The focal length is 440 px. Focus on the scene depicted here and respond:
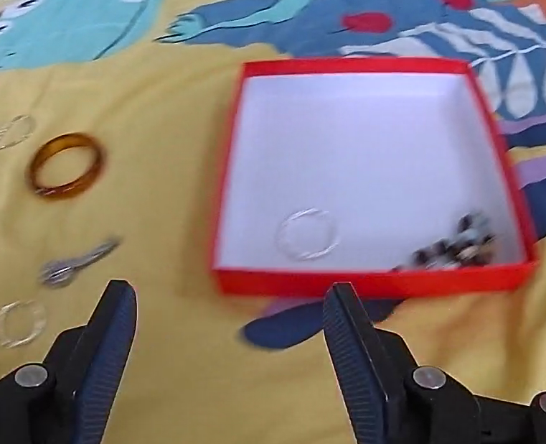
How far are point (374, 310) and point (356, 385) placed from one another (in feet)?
0.615

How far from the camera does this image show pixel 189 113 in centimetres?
39.5

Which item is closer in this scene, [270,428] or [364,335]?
[364,335]

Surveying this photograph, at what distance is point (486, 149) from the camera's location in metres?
0.314

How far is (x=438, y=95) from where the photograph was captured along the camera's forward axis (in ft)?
1.236

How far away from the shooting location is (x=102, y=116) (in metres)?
0.408

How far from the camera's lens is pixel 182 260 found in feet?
1.000

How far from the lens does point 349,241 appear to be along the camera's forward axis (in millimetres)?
304

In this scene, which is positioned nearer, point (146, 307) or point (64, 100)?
point (146, 307)

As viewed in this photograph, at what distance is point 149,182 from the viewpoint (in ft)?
1.150

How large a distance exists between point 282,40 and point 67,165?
0.854 feet

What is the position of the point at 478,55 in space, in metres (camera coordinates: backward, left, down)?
(-0.414, -0.224, -0.170)

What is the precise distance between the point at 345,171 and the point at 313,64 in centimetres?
10.4

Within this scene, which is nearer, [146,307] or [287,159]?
[146,307]

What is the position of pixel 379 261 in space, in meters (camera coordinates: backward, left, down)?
(-0.293, -0.072, 0.027)

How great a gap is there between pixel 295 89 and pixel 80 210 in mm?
215

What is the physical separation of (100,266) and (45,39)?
0.418 meters

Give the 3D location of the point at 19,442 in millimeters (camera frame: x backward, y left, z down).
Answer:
(-56, 39, 36)

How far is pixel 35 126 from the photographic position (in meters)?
0.409

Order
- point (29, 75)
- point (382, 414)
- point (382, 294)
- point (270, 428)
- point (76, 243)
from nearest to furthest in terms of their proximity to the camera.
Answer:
point (382, 414), point (270, 428), point (382, 294), point (76, 243), point (29, 75)

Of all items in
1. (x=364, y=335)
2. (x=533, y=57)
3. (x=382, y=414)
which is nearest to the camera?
(x=382, y=414)

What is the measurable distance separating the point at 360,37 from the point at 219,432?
413mm

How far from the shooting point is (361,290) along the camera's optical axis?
264mm
